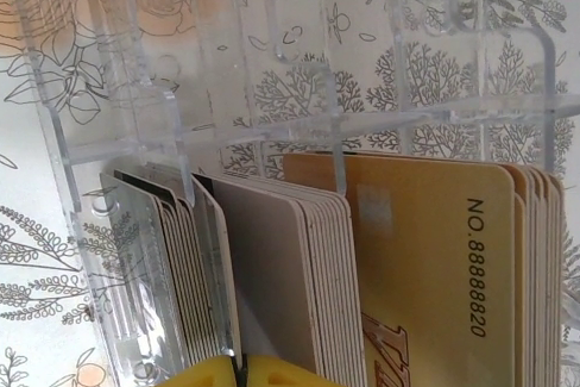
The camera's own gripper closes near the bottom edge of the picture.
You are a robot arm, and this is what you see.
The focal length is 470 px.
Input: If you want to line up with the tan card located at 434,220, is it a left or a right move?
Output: Right.
